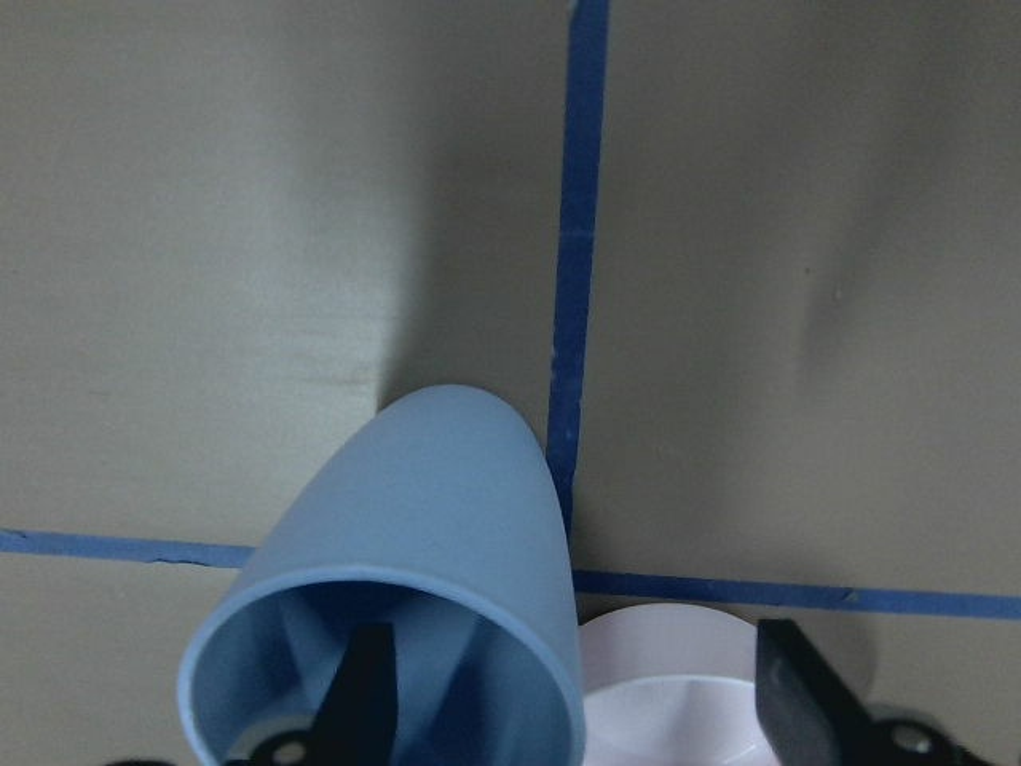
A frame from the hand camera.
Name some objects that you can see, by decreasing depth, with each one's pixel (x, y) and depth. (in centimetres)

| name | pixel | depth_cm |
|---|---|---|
| white cup | [599, 741] | 28.4 |
| blue plastic cup | [439, 521] | 14.7 |

